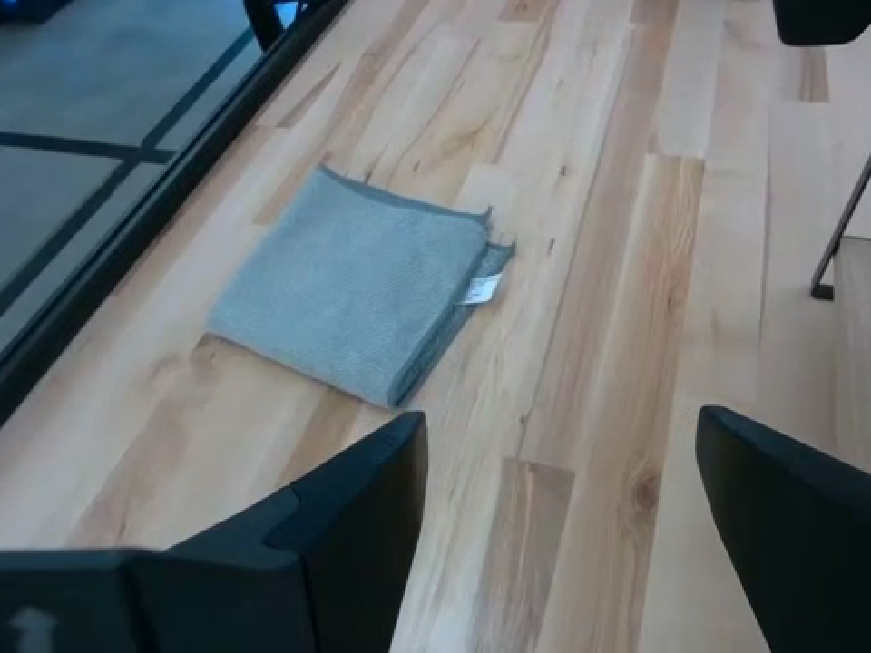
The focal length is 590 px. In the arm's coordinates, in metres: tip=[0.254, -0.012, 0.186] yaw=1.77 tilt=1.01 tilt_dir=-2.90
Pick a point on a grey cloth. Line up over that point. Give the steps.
Grey cloth: pixel (340, 300)
Spot straight below the gripper: (560, 646)
Error right in the image ≈ -0.132 m
Error up in the image ≈ 0.200 m
Image right, in the arm's axes = (cos(yaw), sin(yaw)) = (cos(1.77), sin(1.77)) = (-0.198, 0.980)
Image up, in the arm's axes = (-sin(yaw), cos(yaw)) = (-0.980, -0.198)
Move = error right * image right + error up * image up = -0.132 * (-0.198, 0.980) + 0.200 * (-0.980, -0.198) = (-0.170, -0.169) m
Target = tip + move = (0.254, -0.012) + (-0.170, -0.169) = (0.084, -0.181) m
Length of the move = sqrt((-0.170)^2 + (-0.169)^2) = 0.240 m
Lined up before the move (within 0.02 m)? 0.240 >= 0.02, so no
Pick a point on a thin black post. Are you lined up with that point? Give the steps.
Thin black post: pixel (819, 289)
Spot straight below the gripper: (560, 646)
Error right in the image ≈ 0.170 m
Error up in the image ≈ 0.192 m
Image right, in the arm's axes = (cos(yaw), sin(yaw)) = (cos(1.77), sin(1.77)) = (-0.198, 0.980)
Image up, in the arm's axes = (-sin(yaw), cos(yaw)) = (-0.980, -0.198)
Move = error right * image right + error up * image up = 0.170 * (-0.198, 0.980) + 0.192 * (-0.980, -0.198) = (-0.222, 0.129) m
Target = tip + move = (0.254, -0.012) + (-0.222, 0.129) = (0.032, 0.117) m
Length of the move = sqrt((-0.222)^2 + 0.129^2) = 0.257 m
Lined up (within 0.02 m)? 0.257 >= 0.02, so no
